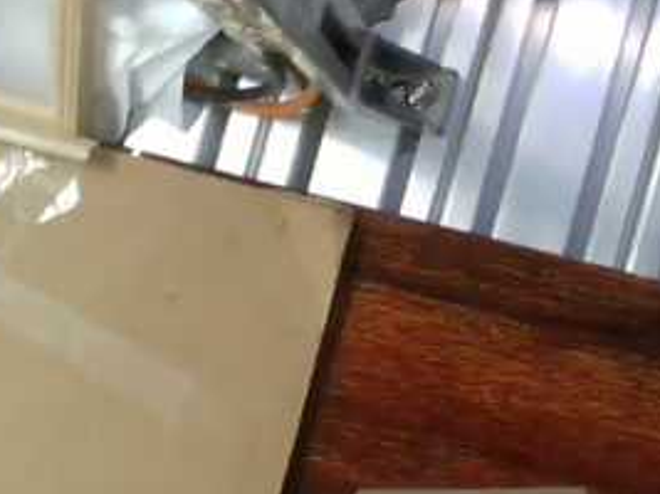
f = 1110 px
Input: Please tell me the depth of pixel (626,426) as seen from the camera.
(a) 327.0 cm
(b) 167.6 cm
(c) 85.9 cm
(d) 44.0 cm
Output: (d)
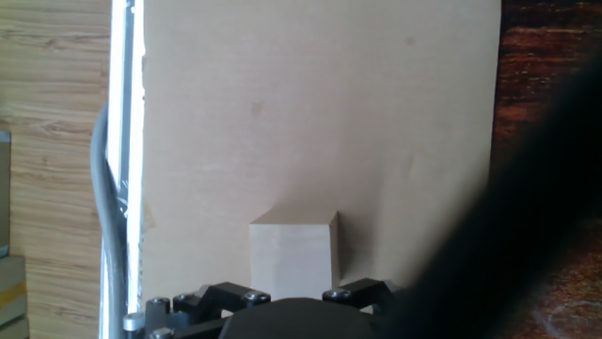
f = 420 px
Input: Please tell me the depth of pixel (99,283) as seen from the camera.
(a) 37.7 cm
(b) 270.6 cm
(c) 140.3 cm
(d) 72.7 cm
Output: (c)
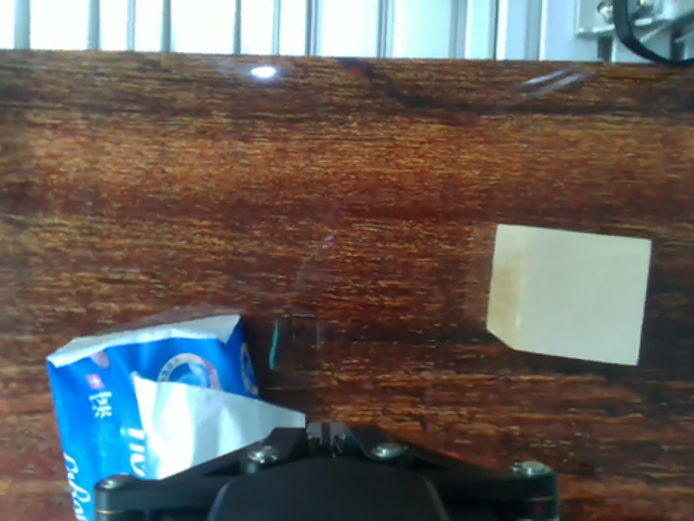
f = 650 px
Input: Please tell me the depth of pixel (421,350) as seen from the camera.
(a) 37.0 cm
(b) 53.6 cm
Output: (a)
